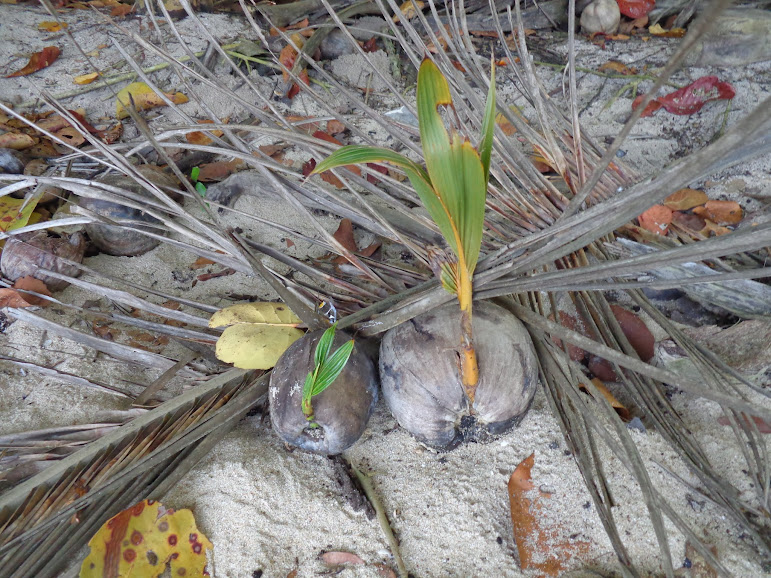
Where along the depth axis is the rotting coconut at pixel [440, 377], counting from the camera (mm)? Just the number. 876
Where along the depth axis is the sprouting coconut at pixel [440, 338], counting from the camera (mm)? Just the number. 897
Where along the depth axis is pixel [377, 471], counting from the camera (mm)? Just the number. 987
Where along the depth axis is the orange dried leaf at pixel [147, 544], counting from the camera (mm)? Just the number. 858
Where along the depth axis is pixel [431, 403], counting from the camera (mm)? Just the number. 884
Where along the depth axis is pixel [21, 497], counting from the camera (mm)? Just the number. 850
